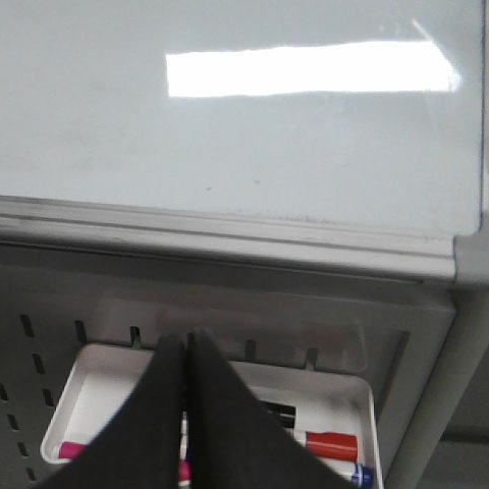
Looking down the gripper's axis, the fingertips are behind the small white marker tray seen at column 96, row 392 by 18.9 centimeters.
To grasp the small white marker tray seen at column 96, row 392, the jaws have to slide left.
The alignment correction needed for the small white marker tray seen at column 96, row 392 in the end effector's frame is 6.4 centimeters to the left and 15.4 centimeters down.
